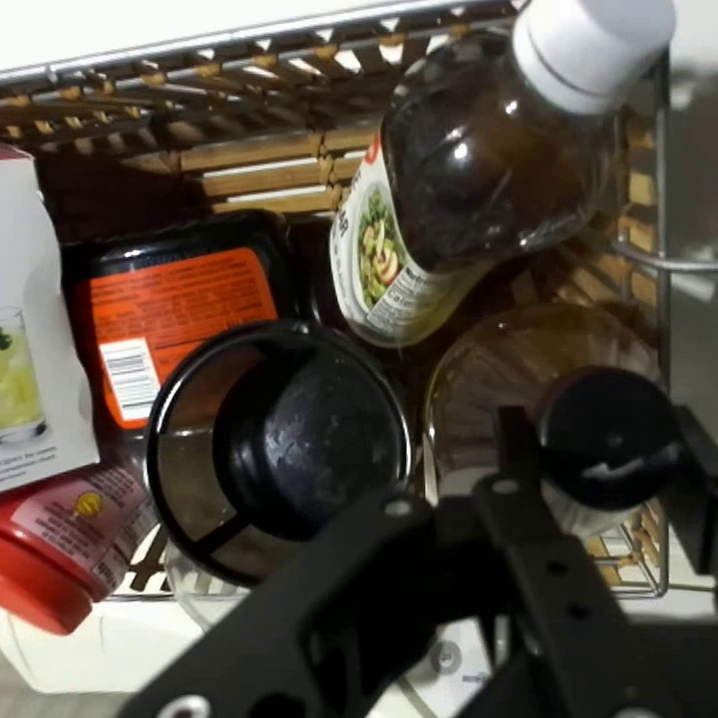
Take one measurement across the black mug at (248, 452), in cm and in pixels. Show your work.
Physical span ≈ 8.7 cm
Opposite edges: (158, 512), (379, 366)
Apparent span = √((379 - 158)² + (512 - 366)²) = 265 px
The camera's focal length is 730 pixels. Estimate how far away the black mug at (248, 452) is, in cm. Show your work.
Depth = focal length · physical span / apparent span = 730 · 8.7 / 265 = 24.0 cm
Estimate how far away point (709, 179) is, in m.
0.300
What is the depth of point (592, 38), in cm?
14.8
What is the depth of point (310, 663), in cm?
8.9
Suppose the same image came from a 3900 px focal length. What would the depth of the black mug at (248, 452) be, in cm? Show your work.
Depth = focal length · physical span / apparent span = 3900 · 8.7 / 265 = 128.0 cm
